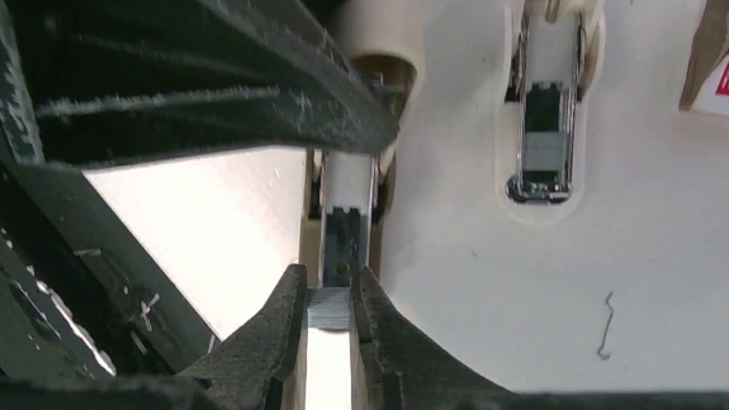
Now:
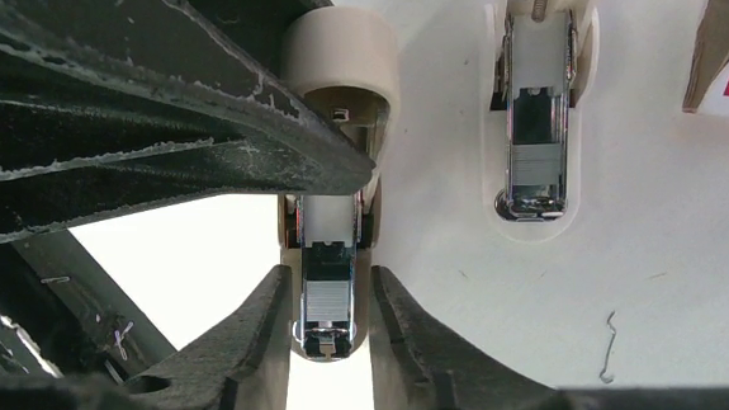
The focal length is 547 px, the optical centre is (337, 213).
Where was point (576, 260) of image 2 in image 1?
[578, 244]
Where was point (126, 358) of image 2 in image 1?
[150, 329]
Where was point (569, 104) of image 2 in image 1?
[576, 98]
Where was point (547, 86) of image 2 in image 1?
[556, 81]
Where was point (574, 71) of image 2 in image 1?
[582, 68]
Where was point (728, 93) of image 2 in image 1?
[719, 92]
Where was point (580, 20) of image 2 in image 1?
[588, 22]
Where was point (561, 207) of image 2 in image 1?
[566, 192]
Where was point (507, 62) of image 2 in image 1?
[522, 59]
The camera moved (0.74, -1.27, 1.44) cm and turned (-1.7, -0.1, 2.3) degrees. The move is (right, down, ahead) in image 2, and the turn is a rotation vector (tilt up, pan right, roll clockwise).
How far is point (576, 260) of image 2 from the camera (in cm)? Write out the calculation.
Same point in image 1: (578, 244)
Lens distortion: small
Corrected for the turn = (578, 244) rotated by (1.7, 0.1, -2.3) degrees = (580, 218)
Disparity in y = 218 - 260 = -42 px
Pixels from centre = 218 - 213 = 5 px
Depth = (focal length * move down - pixels from centre * move ahead) / disparity = (547 * (-1.27) - 5 * 1.44) / (-42) = (-694.69 - 7.2) / (-42) = -701.89 / (-42) = 16.7 cm
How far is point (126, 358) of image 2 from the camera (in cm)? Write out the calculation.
Same point in image 1: (150, 329)
Lens distortion: small
Corrected for the turn = (150, 329) rotated by (1.7, 0.1, -2.3) degrees = (157, 319)
Disparity in y = 319 - 358 = -39 px
Pixels from centre = 319 - 213 = 106 px
Depth = (focal length * move down - pixels from centre * move ahead) / disparity = (547 * (-1.27) - 106 * 1.44) / (-39) = (-694.69 - 152.64) / (-39) = -847.33 / (-39) = 21.7 cm
